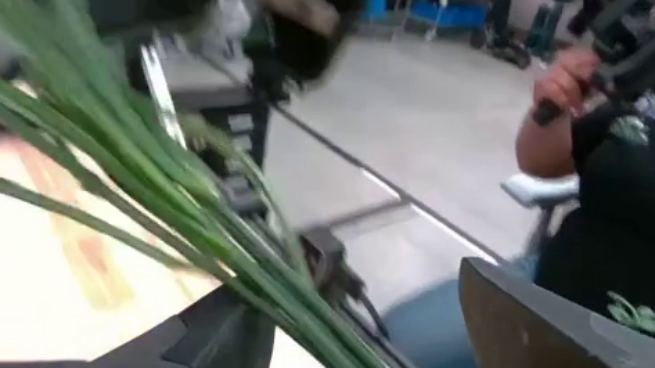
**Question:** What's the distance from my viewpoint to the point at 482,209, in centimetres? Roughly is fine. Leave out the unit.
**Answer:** 250

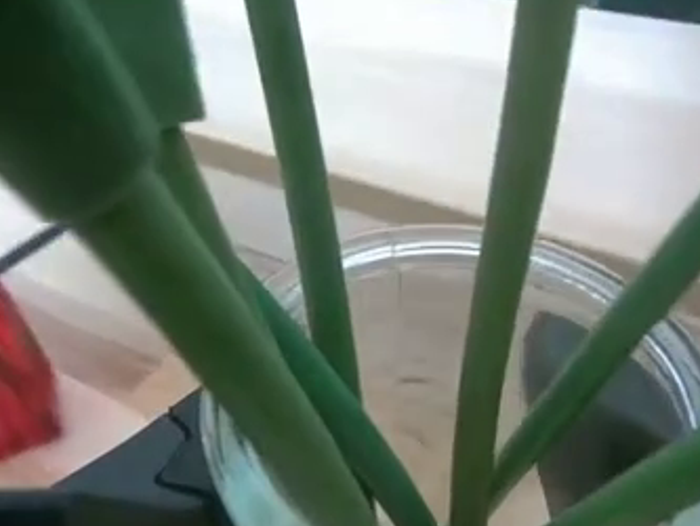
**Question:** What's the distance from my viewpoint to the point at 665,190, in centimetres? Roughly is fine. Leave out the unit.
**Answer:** 20

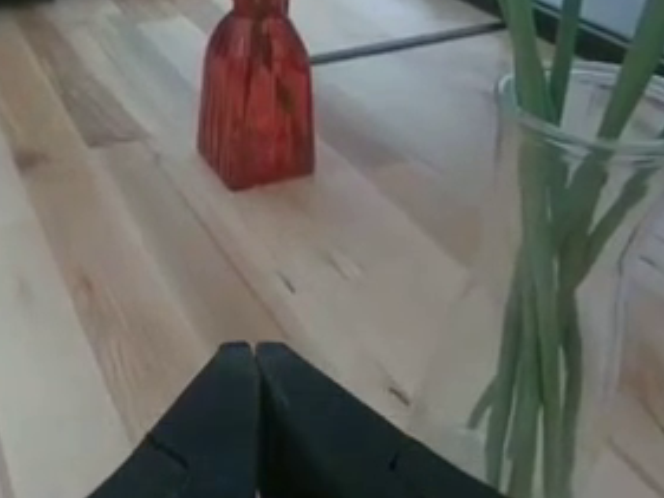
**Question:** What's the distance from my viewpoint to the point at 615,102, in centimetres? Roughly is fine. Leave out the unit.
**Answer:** 19

